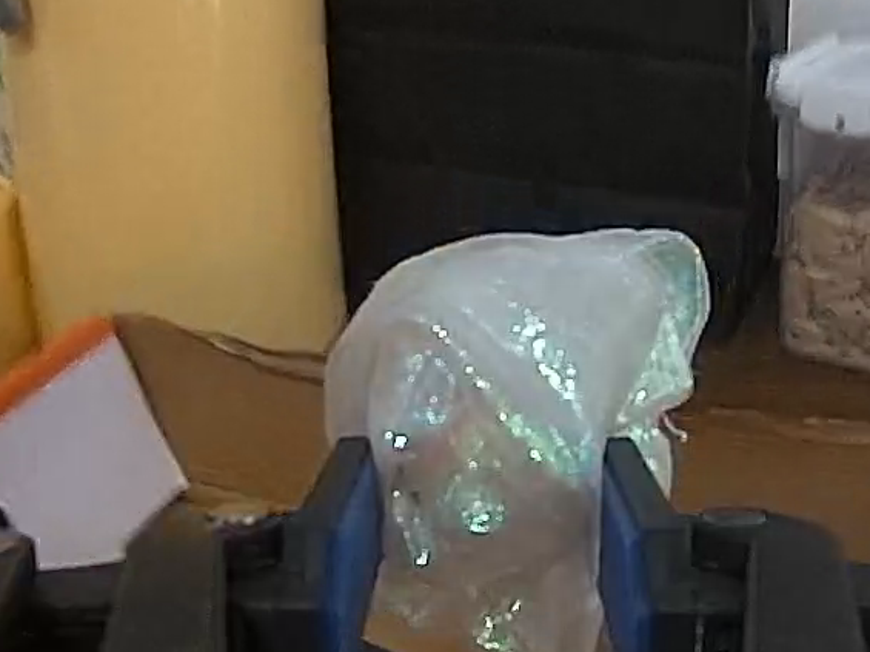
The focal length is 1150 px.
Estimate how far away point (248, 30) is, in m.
0.424
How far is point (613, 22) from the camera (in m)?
0.475
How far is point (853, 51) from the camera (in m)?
0.483
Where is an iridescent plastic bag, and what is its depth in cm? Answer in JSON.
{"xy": [487, 373], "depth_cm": 13.4}
